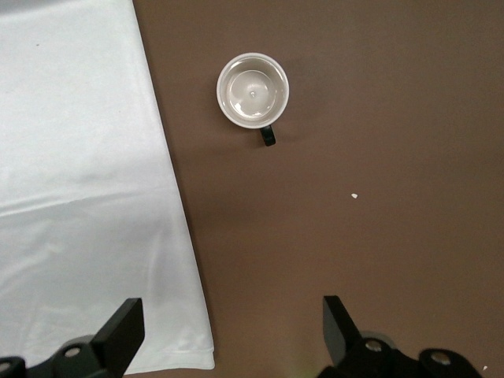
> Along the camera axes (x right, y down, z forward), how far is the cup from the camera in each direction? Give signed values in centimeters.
-0.1, -16.4, 47.1
